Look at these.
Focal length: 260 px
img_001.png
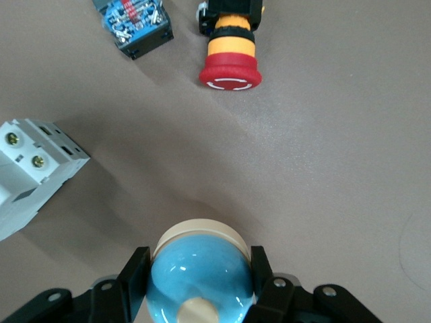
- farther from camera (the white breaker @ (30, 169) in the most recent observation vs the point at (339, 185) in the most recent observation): the point at (339, 185) in the most recent observation
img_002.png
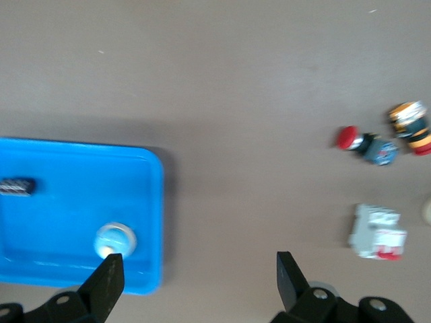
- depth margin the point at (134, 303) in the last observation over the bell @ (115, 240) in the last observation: 2.7 in
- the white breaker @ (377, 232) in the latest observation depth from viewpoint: 14.8 in
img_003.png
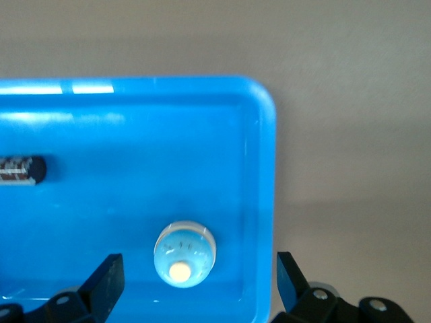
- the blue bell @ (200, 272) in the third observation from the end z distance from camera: 4.8 in
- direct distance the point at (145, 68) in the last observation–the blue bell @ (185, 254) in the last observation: 7.2 in
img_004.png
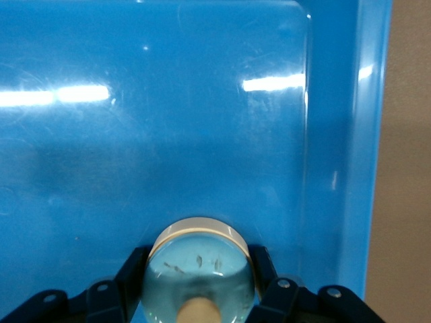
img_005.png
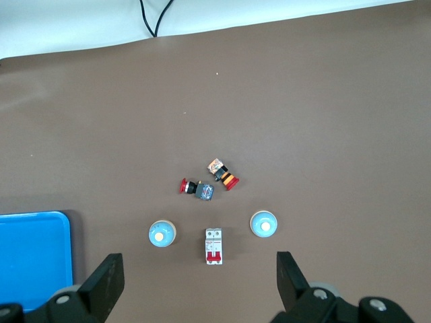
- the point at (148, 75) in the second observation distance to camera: 15.9 in
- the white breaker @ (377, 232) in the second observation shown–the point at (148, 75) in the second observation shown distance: 16.4 in
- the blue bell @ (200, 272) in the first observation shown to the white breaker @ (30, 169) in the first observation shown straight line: 4.2 in
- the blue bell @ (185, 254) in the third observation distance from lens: 9.6 in
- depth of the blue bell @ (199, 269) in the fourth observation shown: 4.8 in
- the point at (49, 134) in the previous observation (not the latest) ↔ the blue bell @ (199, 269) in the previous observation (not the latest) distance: 4.2 in
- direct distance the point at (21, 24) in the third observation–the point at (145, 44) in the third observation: 4.7 in
